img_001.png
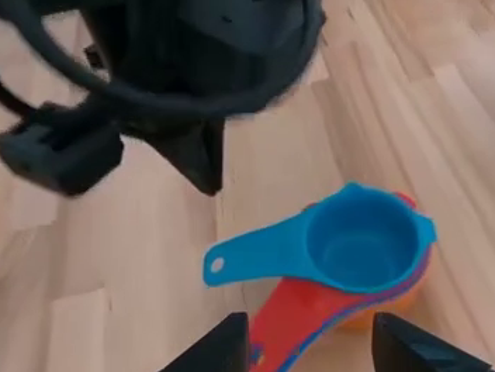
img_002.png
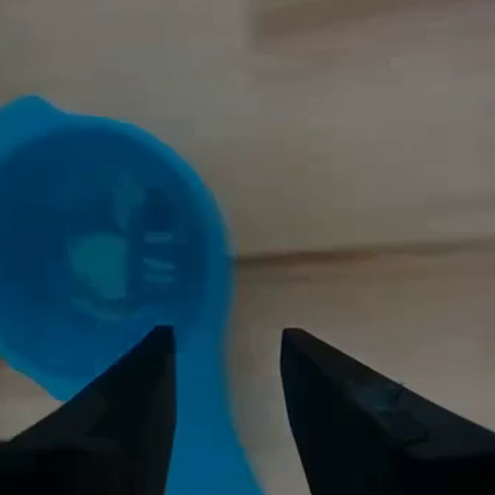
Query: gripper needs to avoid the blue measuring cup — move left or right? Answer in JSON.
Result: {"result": "right"}
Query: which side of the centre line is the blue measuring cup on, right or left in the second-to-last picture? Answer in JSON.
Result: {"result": "right"}
